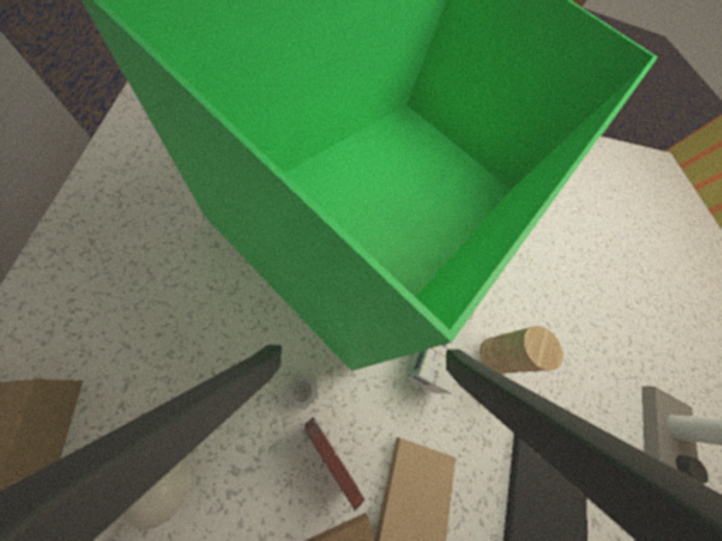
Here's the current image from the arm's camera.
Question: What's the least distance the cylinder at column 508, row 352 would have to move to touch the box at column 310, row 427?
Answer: 17.3 cm

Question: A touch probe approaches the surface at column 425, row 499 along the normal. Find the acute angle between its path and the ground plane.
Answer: 79°

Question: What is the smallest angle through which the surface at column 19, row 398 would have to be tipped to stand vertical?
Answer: 89°

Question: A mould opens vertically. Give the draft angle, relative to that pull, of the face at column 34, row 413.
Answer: 0°

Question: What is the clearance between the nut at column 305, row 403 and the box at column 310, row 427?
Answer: 1.0 cm

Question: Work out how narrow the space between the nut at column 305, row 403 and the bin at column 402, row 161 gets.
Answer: 2.9 cm

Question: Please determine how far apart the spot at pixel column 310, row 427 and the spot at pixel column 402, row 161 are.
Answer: 35.3 cm

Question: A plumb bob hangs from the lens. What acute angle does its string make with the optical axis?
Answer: 27°

